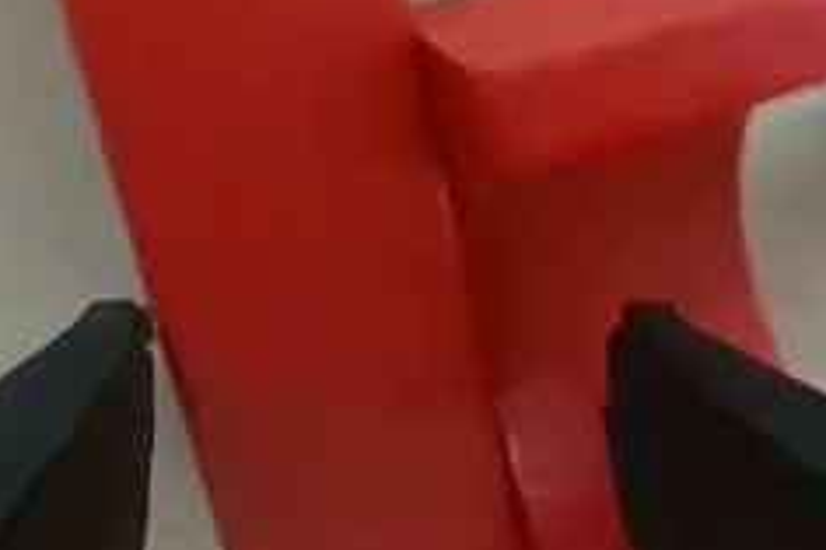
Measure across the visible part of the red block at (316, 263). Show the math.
Actual size ≈ 2.6 cm
Edges: (156, 304), (448, 231)
Size in the image = √((448 − 156)² + (304 − 231)²) = 301 px
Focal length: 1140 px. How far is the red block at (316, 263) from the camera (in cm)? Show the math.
Depth = focal length × actual size / size in the image = 1140 × 2.6 / 301 = 9.8 cm
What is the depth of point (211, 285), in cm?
9.9
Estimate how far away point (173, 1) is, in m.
0.09
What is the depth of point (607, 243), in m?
0.10
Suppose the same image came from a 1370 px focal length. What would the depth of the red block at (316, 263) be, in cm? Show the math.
Depth = focal length × actual size / size in the image = 1370 × 2.6 / 301 = 11.8 cm
